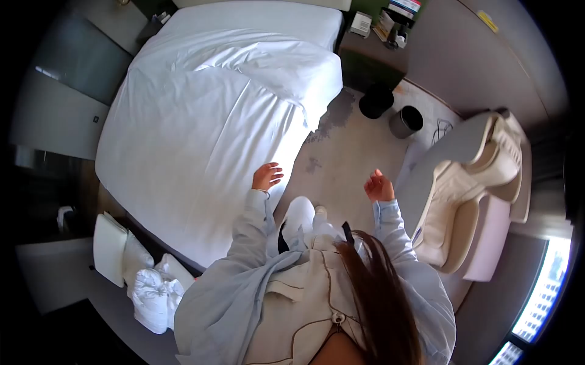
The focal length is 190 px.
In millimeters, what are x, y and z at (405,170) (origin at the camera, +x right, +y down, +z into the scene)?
(859, -62, 1249)

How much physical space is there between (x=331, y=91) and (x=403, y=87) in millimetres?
999

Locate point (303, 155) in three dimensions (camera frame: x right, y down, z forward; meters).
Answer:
(0.076, -0.182, 1.435)

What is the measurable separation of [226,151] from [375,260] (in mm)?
798

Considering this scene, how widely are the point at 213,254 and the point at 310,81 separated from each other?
3.169ft

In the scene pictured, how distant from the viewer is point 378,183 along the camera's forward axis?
0.527 m

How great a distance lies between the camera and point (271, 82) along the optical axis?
84.6 cm

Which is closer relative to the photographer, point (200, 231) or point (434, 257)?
point (200, 231)

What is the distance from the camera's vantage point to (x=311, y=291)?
0.247m

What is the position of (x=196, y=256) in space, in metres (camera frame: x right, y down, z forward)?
(-0.507, 0.405, 0.817)

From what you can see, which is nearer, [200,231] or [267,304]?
[267,304]

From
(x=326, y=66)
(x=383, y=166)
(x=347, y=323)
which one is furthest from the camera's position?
(x=383, y=166)

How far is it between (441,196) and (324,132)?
1.032 metres

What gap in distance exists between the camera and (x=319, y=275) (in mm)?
290

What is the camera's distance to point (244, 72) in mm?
882

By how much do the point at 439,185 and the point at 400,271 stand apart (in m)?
0.990

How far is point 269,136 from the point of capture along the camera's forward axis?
0.856 meters

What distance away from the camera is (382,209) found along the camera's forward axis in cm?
44.8

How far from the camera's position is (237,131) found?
0.866 m

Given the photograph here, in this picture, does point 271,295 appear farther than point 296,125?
No

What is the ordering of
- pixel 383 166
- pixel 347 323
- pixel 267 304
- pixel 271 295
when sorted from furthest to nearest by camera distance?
pixel 383 166 > pixel 271 295 > pixel 267 304 > pixel 347 323

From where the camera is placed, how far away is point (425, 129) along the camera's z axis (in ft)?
4.562

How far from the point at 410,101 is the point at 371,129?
21.79 inches
